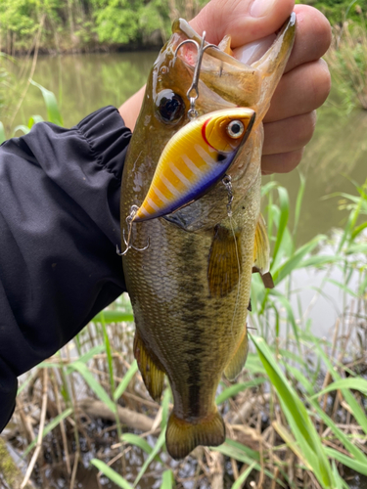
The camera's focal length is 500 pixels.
Q: how long is the thing, the largemouth bass
A: about 27 cm
Q: Report the depth value at the largemouth bass.
A: about 32 cm
Q: Any idea how wide the largemouth bass is?
A: about 10 cm
